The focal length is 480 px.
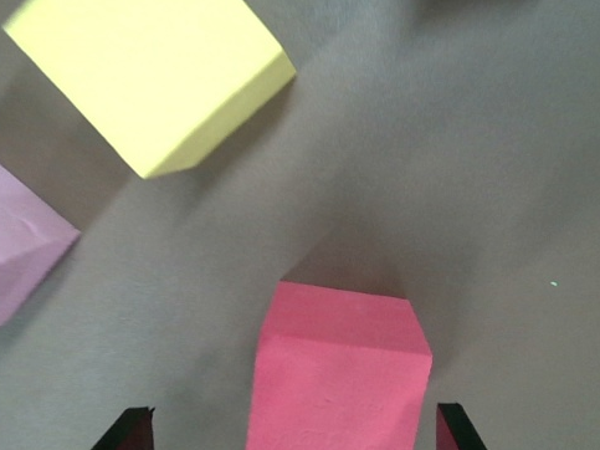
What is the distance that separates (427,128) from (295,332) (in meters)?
0.105

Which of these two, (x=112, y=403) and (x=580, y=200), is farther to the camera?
(x=112, y=403)

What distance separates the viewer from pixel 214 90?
14.6cm

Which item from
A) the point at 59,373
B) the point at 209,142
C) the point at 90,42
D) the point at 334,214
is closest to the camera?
the point at 90,42

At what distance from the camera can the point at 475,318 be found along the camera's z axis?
0.716 feet

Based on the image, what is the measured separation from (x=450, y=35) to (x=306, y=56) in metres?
0.060

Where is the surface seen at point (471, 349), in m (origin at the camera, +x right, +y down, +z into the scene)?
(0.081, 0.059, 0.222)

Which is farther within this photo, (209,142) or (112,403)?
(112,403)

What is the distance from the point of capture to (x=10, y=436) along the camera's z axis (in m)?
0.244

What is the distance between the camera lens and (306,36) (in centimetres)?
20.1

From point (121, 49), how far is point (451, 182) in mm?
138

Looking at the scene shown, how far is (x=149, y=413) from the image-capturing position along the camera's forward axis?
0.488ft

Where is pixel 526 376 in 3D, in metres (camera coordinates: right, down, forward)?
(0.109, 0.073, 0.223)

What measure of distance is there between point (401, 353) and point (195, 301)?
0.107m

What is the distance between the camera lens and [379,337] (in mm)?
168

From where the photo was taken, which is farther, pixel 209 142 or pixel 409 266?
pixel 409 266

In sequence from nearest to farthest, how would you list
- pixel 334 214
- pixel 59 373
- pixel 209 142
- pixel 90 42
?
1. pixel 90 42
2. pixel 209 142
3. pixel 334 214
4. pixel 59 373

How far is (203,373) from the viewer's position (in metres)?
0.231

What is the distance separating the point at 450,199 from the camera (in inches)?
8.23

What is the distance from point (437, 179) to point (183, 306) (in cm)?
12.9

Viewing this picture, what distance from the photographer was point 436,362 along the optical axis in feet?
0.733

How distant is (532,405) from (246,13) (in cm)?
21.5

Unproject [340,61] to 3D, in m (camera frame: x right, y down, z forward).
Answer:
(0.017, -0.068, 0.201)
